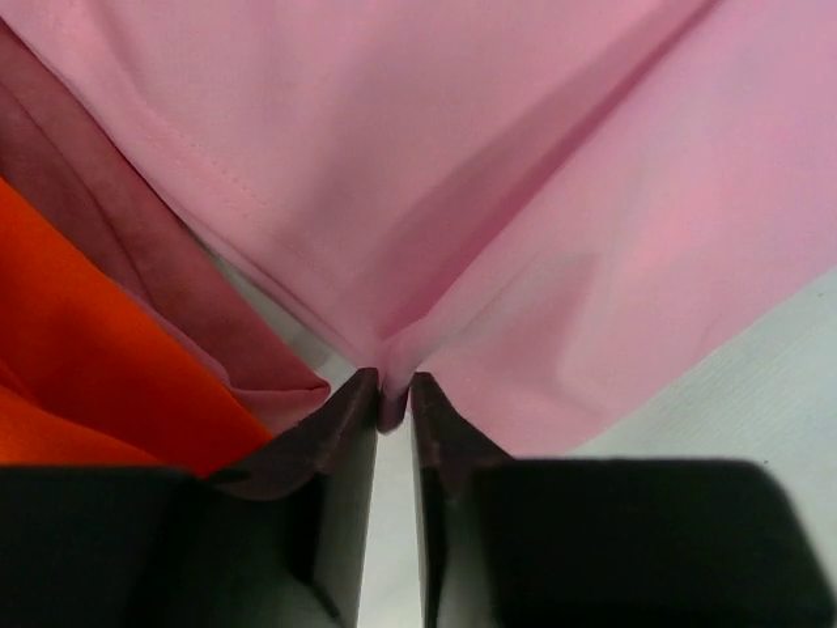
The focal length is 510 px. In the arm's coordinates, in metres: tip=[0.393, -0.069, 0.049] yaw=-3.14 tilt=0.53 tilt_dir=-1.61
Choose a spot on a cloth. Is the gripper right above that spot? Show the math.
Cloth: at (59, 160)
Going straight down, the gripper lands at: (394, 378)
Offset right in the picture ≈ -0.093 m
Offset up in the picture ≈ 0.060 m
Picture right, in the arm's axes = (cos(yaw), sin(yaw)) = (cos(-3.14), sin(-3.14)) = (-1.000, -0.002)
Picture up, in the arm's axes = (-sin(yaw), cos(yaw)) = (0.002, -1.000)
Move = offset right · picture right + offset up · picture up = -0.093 · (-1.000, -0.002) + 0.060 · (0.002, -1.000) = (0.093, -0.060) m
New position = tip + move = (0.393, -0.069) + (0.093, -0.060) = (0.486, -0.129) m
Length of the move = √(0.093² + (-0.060)²) = 0.111 m
Lined up (within 0.02 m)? 0.111 ≥ 0.02, so no
